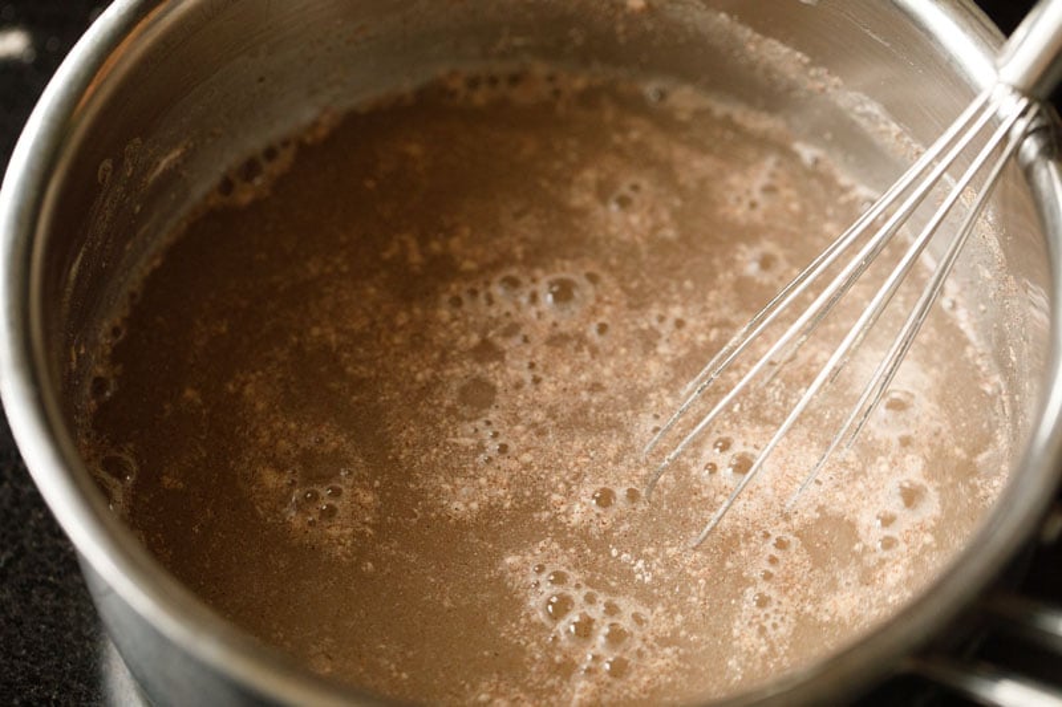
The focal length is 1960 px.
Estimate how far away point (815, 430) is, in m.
0.34
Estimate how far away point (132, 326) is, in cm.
34.1
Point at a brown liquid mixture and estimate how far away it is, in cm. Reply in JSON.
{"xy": [514, 405], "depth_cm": 33.7}
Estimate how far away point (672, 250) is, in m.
0.36
